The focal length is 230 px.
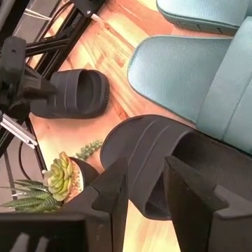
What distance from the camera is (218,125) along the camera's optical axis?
185 mm

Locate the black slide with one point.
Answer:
[206, 175]

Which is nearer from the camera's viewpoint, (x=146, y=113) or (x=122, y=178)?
(x=122, y=178)

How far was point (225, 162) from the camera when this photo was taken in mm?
204

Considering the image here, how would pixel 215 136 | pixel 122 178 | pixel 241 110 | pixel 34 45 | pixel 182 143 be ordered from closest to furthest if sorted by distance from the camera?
1. pixel 122 178
2. pixel 241 110
3. pixel 215 136
4. pixel 182 143
5. pixel 34 45

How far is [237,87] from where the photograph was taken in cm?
17.3

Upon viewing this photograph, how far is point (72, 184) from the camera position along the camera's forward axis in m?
0.335

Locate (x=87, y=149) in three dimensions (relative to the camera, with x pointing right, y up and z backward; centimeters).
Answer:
(-7.2, -4.3, -41.7)

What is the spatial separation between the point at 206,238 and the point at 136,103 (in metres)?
0.325

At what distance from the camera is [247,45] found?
17.0cm

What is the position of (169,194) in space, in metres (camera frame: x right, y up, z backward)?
(0.018, -0.028, -0.093)

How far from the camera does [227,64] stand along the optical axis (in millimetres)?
176

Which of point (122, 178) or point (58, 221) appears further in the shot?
point (122, 178)

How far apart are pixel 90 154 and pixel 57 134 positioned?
129 millimetres

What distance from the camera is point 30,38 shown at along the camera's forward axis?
28.11 inches

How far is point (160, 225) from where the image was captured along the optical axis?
258mm

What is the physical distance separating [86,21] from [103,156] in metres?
0.370

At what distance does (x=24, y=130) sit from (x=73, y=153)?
0.619ft
